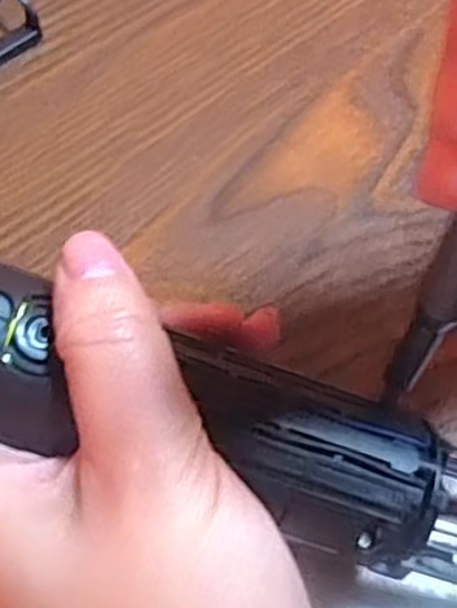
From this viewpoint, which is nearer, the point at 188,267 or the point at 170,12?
the point at 188,267

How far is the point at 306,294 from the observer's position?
239 millimetres

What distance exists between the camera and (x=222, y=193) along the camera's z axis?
25.5cm

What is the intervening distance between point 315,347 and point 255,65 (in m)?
0.112

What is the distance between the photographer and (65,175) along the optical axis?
256mm

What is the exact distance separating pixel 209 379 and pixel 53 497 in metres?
0.037

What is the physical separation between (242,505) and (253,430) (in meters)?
0.019

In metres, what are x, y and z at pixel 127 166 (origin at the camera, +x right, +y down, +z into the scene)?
(-0.033, -0.045, 0.259)

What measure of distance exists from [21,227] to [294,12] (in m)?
0.136

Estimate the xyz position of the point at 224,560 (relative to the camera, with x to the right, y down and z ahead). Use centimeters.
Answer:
(-0.1, 4.2, 14.1)

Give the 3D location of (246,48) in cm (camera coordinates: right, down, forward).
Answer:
(0.7, -9.4, 28.8)

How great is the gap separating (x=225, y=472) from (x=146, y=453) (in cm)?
1.6

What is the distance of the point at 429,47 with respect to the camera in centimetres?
29.1

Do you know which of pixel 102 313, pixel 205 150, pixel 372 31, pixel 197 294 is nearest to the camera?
pixel 102 313

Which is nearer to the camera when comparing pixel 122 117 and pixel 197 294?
pixel 197 294

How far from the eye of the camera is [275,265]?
243 millimetres

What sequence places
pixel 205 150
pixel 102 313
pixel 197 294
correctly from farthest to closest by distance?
pixel 205 150
pixel 197 294
pixel 102 313

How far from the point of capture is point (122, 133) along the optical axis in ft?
0.868

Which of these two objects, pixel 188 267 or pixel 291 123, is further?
pixel 291 123

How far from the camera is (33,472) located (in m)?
0.155

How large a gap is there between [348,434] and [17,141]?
154mm

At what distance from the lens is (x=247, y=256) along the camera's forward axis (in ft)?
0.802

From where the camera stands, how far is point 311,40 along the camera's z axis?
29.1 cm
